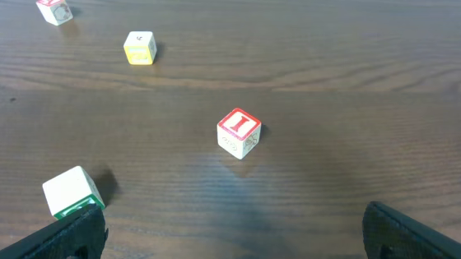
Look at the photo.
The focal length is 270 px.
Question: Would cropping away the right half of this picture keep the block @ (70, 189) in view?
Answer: Yes.

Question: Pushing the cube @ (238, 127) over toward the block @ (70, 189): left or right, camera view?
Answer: Left.

